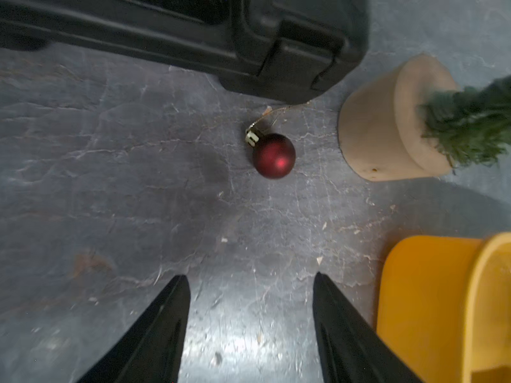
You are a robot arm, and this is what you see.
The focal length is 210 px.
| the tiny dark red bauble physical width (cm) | 2.7 |
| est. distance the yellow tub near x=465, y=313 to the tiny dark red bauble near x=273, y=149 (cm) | 14.0 |
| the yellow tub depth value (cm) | 12.1 |
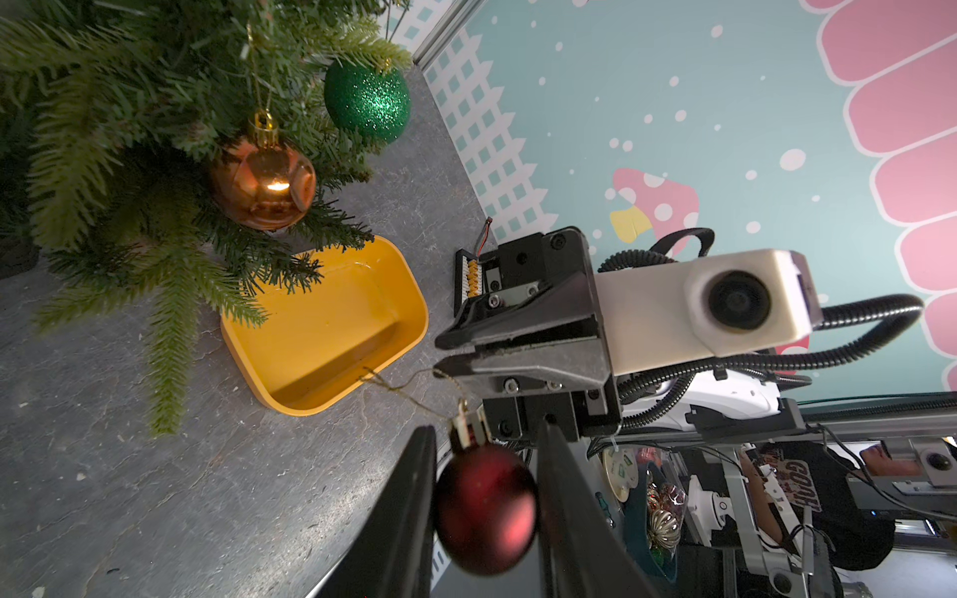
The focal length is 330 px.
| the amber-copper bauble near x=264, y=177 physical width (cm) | 4.4 |
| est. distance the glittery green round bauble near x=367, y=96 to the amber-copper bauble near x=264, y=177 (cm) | 9.1 |
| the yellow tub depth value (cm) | 48.3 |
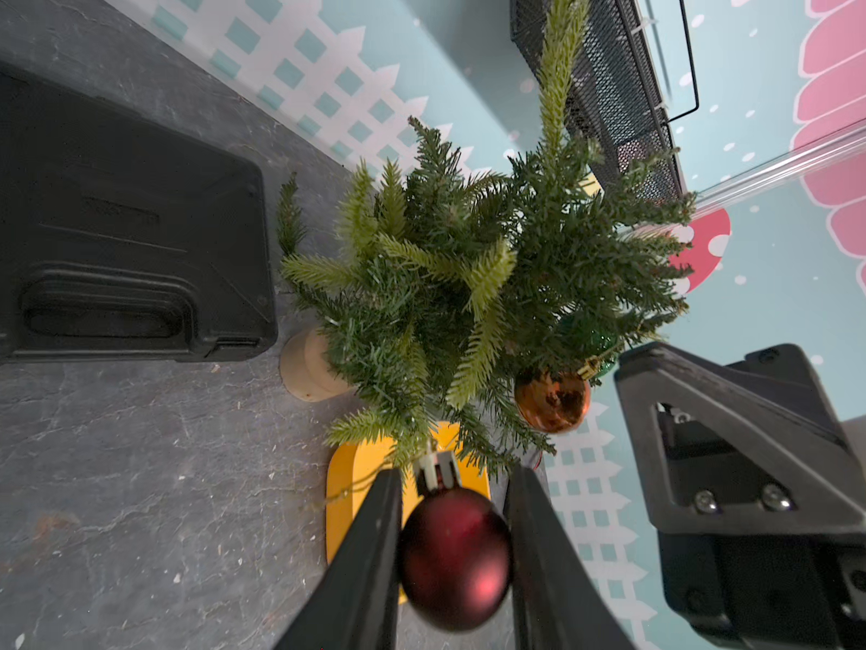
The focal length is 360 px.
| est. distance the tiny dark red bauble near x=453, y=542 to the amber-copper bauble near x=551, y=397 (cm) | 15.2 |
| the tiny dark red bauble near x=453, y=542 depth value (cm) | 7.8 |
